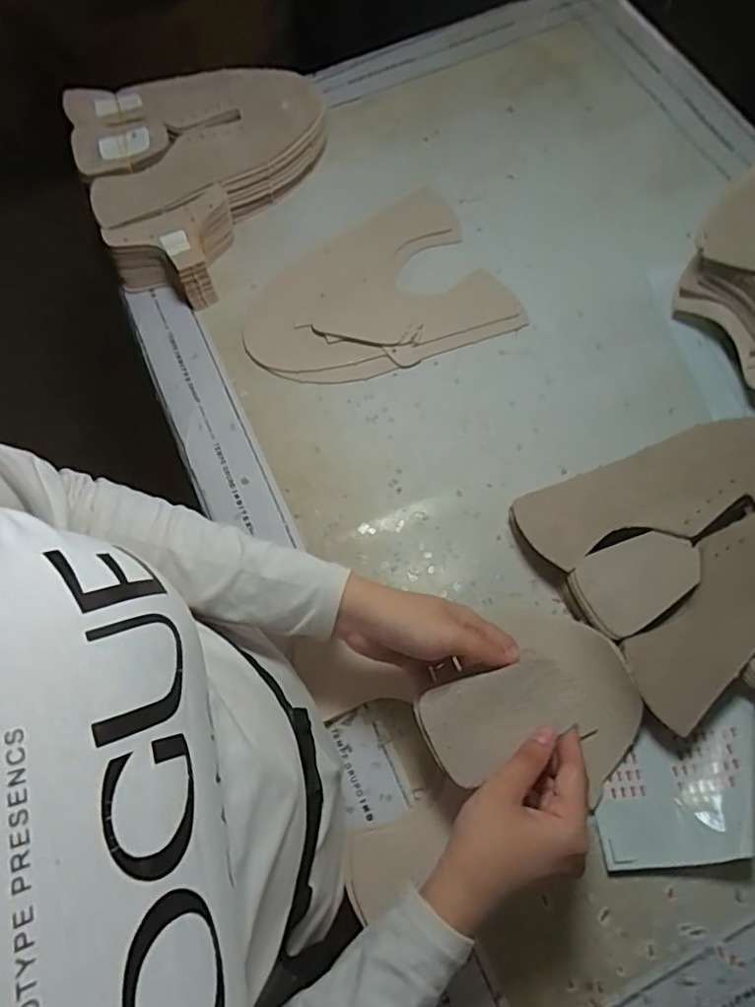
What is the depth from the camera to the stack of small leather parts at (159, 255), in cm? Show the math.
Edge pixels: (118, 274), (233, 228)
True size across the view ≈ 12.6 cm
Apparent size = √((233 − 118)² + (274 − 228)²) = 124 px
Focal length ≈ 570 px
Depth = focal length × true size / apparent size = 570 × 12.6 / 124 = 57.9 cm
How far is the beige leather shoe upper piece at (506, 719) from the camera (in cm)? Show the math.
Edge pixels: (429, 748), (572, 683)
True size across the view ≈ 10.3 cm
Apparent size = √((572 − 429)² + (748 − 683)²) = 157 px
Depth = focal length × true size / apparent size = 570 × 10.3 / 157 = 37.4 cm
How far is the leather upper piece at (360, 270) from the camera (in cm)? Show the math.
Edge pixels: (247, 353), (462, 230)
True size across the view ≈ 25.6 cm
Apparent size = √((462 − 247)² + (353 − 230)²) = 248 px
Depth = focal length × true size / apparent size = 570 × 25.6 / 248 = 58.8 cm
